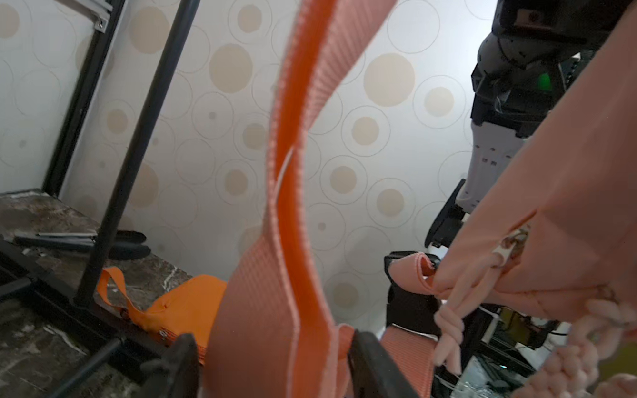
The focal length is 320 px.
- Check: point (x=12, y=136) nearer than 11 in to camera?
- Nope.
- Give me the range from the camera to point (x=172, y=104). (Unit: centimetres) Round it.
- Maybe 71 cm.
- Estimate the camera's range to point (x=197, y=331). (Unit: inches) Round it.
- Looks like 19 in.
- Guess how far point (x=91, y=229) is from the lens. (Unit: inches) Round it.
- 25 in, roughly.
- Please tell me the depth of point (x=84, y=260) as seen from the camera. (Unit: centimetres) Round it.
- 55 cm.
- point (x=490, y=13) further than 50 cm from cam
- Yep.
